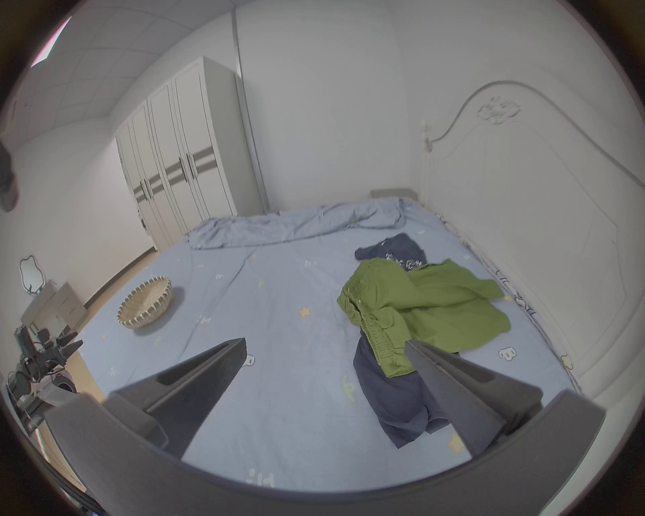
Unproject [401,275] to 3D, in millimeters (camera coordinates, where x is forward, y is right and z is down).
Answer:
(417, 200, 44)

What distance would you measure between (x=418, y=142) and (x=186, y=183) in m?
2.074

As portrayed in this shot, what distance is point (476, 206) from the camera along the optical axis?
560 millimetres

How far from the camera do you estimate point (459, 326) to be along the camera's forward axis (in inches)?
12.53

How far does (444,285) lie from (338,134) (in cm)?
162.4

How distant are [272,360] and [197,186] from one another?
5.495ft

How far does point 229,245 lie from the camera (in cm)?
93.6

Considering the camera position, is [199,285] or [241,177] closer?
[199,285]

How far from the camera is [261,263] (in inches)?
28.35

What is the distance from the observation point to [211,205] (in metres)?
1.417

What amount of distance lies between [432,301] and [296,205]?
5.674 ft

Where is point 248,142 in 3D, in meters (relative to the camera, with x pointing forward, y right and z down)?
(1.523, -0.766, -1.197)

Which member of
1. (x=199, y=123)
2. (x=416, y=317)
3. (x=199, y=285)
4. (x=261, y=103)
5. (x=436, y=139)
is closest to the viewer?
(x=416, y=317)

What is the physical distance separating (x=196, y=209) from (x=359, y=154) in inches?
66.56

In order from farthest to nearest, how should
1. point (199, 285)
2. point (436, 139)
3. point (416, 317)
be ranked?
point (436, 139) > point (199, 285) > point (416, 317)

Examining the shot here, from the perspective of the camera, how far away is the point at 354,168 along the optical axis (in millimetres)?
1588

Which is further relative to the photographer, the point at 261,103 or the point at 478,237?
the point at 261,103

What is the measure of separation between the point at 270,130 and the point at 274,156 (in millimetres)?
270

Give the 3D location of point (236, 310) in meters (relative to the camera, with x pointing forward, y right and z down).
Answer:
(0.500, -0.269, 0.163)

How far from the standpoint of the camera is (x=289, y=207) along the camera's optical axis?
6.158 feet

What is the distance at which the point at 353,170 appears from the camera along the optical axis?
5.252 ft

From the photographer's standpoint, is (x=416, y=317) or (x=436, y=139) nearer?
(x=416, y=317)

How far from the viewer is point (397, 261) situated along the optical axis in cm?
53.9
